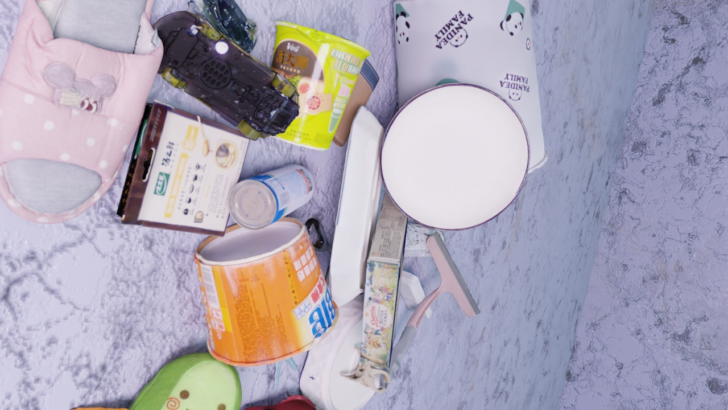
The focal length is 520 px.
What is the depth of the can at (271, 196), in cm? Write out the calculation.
Edge pixels: (230, 212), (314, 180)
Physical size ≈ 10.2 cm
Size in the image = √((314 − 230)² + (212 − 180)²) = 90 px
Depth = focal length × physical size / size in the image = 520 × 10.2 / 90 = 58.9 cm
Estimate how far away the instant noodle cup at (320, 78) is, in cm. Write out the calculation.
Edge pixels: (318, 30), (318, 150)
Physical size ≈ 13.7 cm
Size in the image = 150 − 30 = 120 px
Depth = focal length × physical size / size in the image = 520 × 13.7 / 120 = 59.4 cm
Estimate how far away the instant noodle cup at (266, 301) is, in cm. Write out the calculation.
Edge pixels: (237, 224), (259, 365)
Physical size ≈ 15.6 cm
Size in the image = √((259 − 237)² + (365 − 224)²) = 143 px
Depth = focal length × physical size / size in the image = 520 × 15.6 / 143 = 56.7 cm
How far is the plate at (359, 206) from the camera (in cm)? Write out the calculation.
Edge pixels: (369, 110), (340, 306)
Physical size ≈ 26.2 cm
Size in the image = √((369 − 340)² + (306 − 110)²) = 198 px
Depth = focal length × physical size / size in the image = 520 × 26.2 / 198 = 68.8 cm
